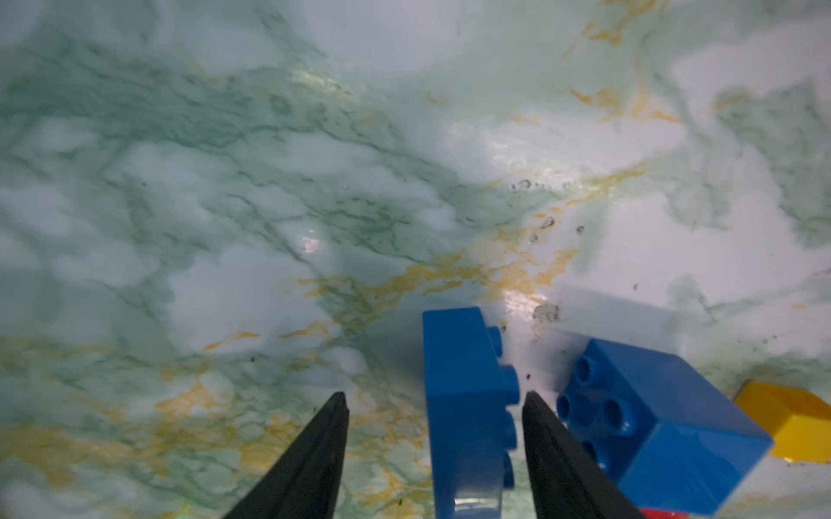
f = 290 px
Which way should the gripper move sideways to bump into the blue brick @ <665, 433>, left or right, from the camera's view?
Right
Swinging the camera left or right would put the small yellow brick @ <771, 408> farther from the centre of view. Which is it?
Left
